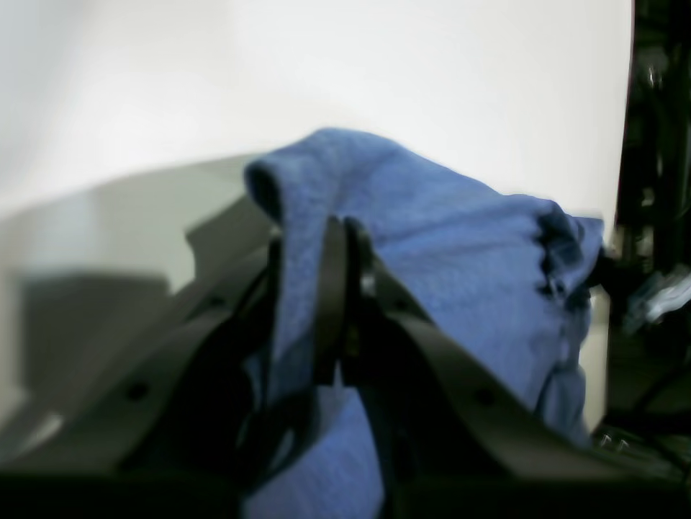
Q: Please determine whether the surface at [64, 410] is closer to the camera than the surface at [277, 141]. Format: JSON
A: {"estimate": true}
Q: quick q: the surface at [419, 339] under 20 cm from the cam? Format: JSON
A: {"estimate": true}
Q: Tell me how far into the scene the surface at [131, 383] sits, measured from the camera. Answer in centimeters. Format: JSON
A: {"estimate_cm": 6.4}
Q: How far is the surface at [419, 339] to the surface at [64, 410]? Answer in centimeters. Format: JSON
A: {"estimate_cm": 12.3}
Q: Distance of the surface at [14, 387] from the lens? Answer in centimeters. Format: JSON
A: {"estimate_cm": 11.4}
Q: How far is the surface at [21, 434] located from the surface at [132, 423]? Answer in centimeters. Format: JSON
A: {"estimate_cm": 9.9}
